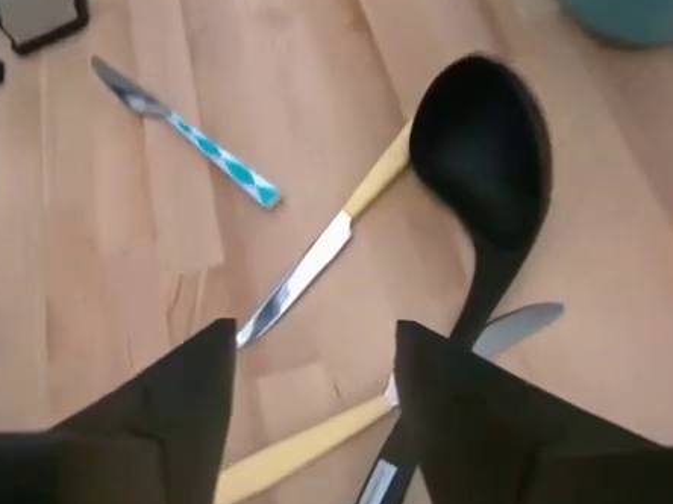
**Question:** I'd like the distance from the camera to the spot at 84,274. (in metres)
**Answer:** Maybe 0.331 metres.

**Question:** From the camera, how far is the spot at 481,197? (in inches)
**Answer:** That's 11.2 inches.

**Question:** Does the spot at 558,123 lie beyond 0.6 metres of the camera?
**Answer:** no

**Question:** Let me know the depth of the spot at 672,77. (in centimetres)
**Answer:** About 31.5 centimetres from the camera.

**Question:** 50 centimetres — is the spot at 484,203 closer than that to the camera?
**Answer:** yes

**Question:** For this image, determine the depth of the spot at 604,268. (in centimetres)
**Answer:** Around 28.5 centimetres.

